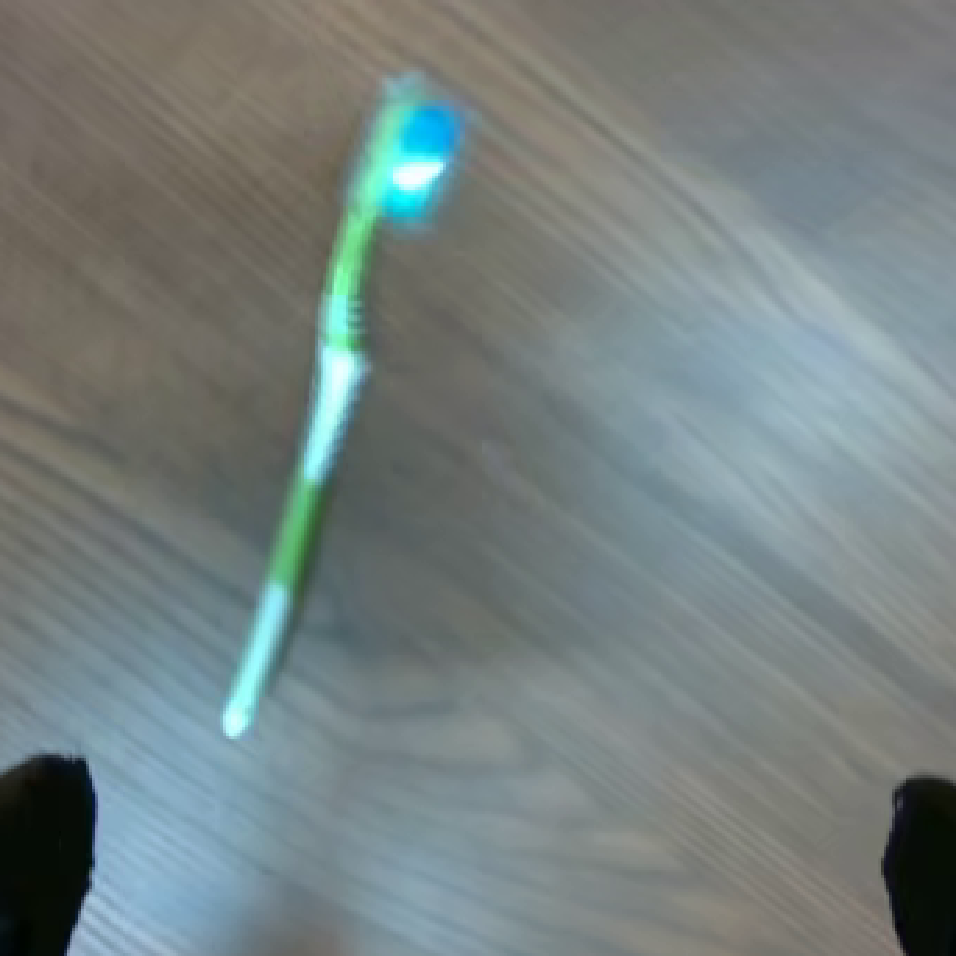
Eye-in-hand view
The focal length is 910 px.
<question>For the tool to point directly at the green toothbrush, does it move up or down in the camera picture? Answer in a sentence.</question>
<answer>For the jaws to point directly at the green toothbrush, the camera frame direction is up.</answer>
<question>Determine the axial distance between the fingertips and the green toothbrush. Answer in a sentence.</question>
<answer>The along-axis distance from the fingertips to the green toothbrush works out to 19.9 centimetres.</answer>
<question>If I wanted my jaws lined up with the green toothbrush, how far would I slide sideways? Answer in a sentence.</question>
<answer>Measured sideways from the fingers, the position of the green toothbrush is 1.9 centimetres to the left.</answer>
